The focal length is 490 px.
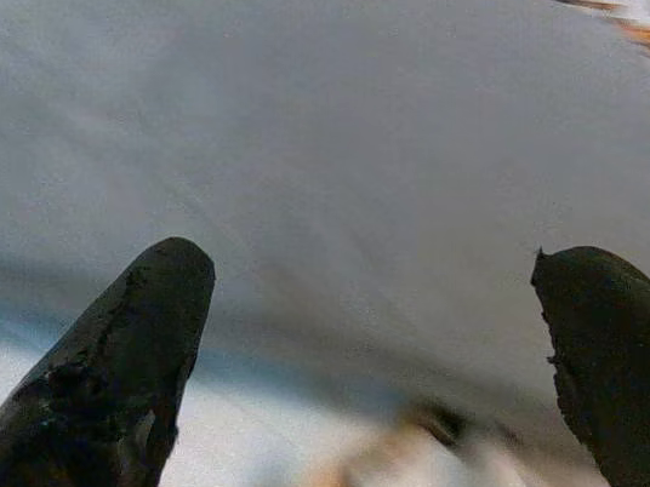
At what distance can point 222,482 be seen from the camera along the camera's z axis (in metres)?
0.20

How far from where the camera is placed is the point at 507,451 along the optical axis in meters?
0.20

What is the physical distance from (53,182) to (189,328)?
0.333 ft

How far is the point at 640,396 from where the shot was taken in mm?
70

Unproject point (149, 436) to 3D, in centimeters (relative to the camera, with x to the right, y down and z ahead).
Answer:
(-2.3, 2.6, 6.7)

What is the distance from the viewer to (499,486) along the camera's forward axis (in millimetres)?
203

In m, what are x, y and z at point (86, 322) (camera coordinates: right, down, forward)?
(-0.033, 0.011, 0.070)

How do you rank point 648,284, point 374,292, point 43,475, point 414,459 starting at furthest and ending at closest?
point 414,459 > point 374,292 > point 648,284 > point 43,475

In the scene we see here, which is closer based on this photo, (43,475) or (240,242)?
(43,475)

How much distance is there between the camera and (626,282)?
7.8 cm

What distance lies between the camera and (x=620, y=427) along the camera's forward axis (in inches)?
2.91

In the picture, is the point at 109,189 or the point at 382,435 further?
the point at 382,435

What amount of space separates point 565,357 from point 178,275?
0.07 m

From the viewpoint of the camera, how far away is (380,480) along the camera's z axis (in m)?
0.21

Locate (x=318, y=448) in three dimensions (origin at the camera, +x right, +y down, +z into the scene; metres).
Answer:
(-0.003, 0.089, 0.215)

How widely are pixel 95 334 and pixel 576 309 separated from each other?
0.08 m

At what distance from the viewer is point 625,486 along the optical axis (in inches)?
2.77

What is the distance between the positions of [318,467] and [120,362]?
16.8cm

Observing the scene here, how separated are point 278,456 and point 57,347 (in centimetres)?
16.5

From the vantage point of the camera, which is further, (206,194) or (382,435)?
(382,435)

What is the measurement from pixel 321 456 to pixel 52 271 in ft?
0.43

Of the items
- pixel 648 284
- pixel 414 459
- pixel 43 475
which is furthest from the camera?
pixel 414 459

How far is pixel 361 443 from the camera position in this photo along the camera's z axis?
218mm
